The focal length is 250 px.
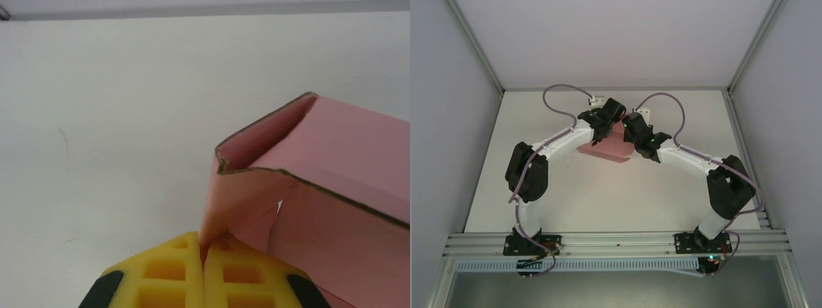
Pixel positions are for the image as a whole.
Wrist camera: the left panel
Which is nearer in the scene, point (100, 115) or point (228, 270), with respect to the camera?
point (228, 270)

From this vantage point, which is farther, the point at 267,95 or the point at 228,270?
the point at 267,95

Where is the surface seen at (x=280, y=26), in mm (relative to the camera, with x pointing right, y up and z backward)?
(101, 165, -323)

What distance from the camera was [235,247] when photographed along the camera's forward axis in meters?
0.079

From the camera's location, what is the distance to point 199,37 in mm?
343

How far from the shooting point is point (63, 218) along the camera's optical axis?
0.908ft

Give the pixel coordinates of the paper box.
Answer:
(333, 186)

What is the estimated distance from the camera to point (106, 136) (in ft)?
1.012

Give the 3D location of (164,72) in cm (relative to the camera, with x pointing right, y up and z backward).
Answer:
(-5.1, 10.8, -33.1)

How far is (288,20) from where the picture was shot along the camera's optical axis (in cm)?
32.5

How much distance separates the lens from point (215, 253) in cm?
7.4

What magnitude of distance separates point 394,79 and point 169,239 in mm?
289

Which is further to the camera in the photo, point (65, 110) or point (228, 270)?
point (65, 110)

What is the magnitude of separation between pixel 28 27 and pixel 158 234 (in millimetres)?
427

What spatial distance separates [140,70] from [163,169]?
0.150 meters

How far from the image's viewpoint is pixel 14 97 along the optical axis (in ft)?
1.200

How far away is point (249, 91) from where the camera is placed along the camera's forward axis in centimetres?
29.5
